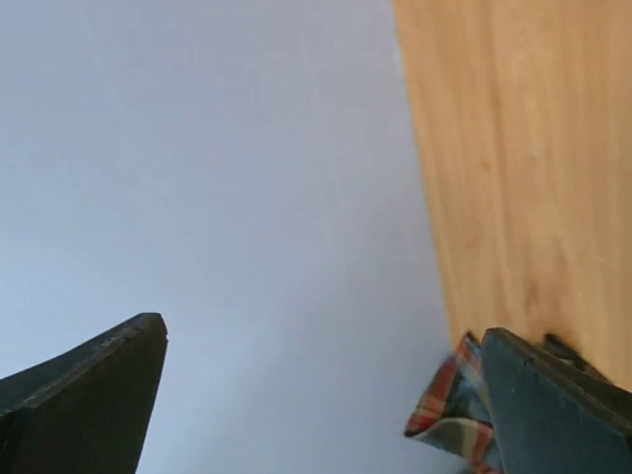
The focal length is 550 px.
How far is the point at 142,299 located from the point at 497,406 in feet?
1.19

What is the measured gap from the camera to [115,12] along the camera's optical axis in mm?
381

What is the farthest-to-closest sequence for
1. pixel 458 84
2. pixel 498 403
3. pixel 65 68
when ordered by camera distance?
pixel 458 84, pixel 65 68, pixel 498 403

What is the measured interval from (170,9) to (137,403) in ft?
1.10

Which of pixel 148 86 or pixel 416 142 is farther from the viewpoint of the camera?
pixel 416 142

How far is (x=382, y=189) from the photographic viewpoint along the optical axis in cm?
50.4

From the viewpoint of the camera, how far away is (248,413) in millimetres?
515

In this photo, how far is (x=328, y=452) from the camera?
568 mm

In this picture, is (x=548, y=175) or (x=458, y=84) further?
(x=458, y=84)

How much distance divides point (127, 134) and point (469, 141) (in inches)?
10.12

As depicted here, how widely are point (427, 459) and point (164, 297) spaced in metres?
0.38

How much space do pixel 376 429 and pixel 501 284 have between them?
0.751 feet

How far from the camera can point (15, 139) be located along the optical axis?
379mm

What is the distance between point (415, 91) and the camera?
0.47 meters

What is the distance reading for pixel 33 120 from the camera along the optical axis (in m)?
0.38

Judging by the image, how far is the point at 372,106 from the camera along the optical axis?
0.48m

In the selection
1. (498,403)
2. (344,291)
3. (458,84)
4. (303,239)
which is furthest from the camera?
(344,291)

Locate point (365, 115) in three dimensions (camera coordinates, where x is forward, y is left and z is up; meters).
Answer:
(0.477, -0.043, 0.104)

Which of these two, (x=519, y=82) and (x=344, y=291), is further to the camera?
(x=344, y=291)

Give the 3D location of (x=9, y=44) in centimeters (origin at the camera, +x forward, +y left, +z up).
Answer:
(36.2, 19.8, 12.5)

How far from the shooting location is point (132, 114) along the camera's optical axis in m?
0.40

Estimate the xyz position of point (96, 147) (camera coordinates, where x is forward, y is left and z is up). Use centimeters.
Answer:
(40.0, 15.8, 6.4)

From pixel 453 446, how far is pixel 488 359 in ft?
1.65
